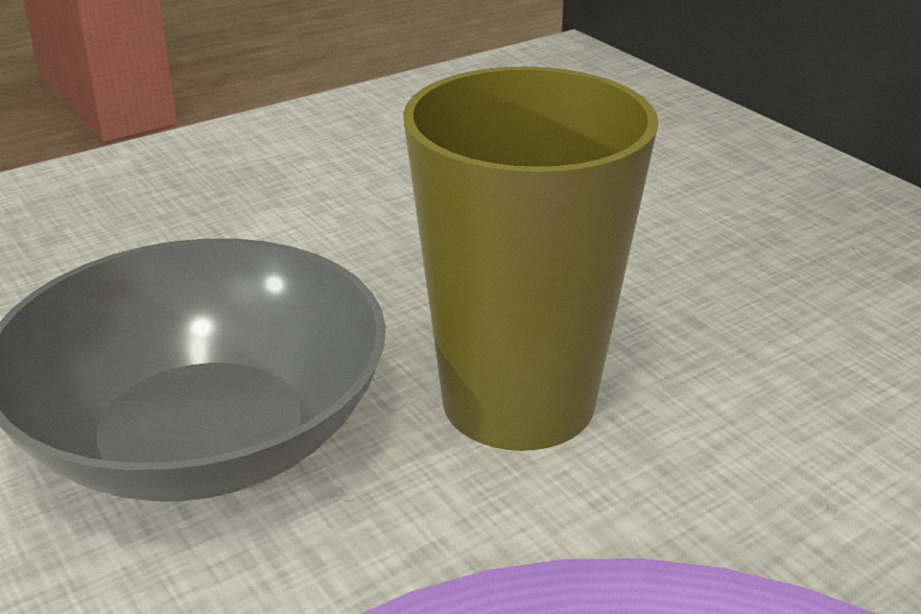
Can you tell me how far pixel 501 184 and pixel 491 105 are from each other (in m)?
0.068

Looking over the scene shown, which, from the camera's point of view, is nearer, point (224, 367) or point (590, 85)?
point (590, 85)

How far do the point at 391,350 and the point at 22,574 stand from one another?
0.495ft

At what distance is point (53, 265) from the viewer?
47.6 cm

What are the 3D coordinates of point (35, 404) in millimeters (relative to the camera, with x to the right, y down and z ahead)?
(-136, 31, 369)

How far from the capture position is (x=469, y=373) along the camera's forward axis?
36.6cm

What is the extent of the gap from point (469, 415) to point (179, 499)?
97 mm

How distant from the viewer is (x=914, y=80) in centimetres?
52.2

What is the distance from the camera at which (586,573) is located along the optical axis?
312mm

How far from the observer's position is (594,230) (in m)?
0.329

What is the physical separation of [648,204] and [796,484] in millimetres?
188

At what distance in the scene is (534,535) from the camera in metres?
0.347

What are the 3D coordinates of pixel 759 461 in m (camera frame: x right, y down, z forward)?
(0.097, 0.051, 0.376)

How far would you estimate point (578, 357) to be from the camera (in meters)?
0.360

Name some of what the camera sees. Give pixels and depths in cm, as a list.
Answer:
- bowl [187,366]: 41.1 cm

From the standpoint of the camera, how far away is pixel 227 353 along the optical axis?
414 millimetres

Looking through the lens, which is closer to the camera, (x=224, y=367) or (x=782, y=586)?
(x=782, y=586)

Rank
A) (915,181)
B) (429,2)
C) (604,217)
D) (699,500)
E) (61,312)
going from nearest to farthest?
(604,217) → (699,500) → (61,312) → (915,181) → (429,2)
